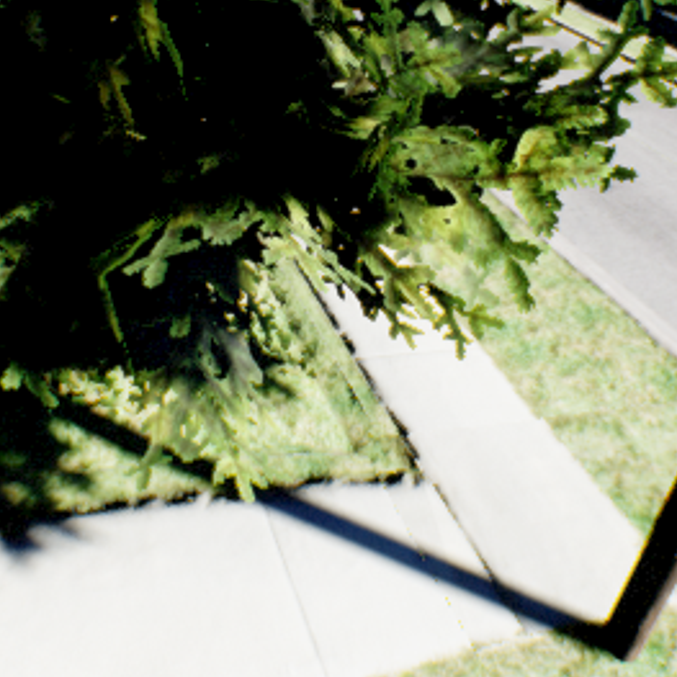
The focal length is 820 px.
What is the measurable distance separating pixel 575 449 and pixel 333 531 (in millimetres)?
2088

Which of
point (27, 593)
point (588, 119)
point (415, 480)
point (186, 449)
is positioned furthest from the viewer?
point (415, 480)

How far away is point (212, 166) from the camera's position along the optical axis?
334 centimetres

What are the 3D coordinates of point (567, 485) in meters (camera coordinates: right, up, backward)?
(1.54, -0.91, -5.91)

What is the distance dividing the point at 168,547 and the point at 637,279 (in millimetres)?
6248

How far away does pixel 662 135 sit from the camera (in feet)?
46.4

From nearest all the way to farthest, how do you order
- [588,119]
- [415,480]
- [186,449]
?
1. [588,119]
2. [186,449]
3. [415,480]

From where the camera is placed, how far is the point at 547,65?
3919mm

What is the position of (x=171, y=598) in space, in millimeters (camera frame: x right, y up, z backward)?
(-841, -1230, -4512)

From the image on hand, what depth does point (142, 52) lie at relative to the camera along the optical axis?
2.66m

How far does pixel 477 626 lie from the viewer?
4.82 meters

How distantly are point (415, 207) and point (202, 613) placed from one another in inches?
91.1

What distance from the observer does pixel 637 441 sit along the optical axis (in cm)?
648

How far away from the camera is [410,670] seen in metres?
4.52

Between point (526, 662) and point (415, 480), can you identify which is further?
point (415, 480)

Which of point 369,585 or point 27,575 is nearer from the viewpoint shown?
point 27,575

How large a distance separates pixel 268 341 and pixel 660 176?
8.22m

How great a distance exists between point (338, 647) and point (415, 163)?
2431 mm

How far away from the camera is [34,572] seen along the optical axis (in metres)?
4.45

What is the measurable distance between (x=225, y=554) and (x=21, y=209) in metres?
2.19

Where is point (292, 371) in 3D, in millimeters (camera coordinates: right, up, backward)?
(-349, -184, -6346)

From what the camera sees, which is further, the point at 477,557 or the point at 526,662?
the point at 477,557

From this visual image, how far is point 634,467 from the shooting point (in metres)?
6.22
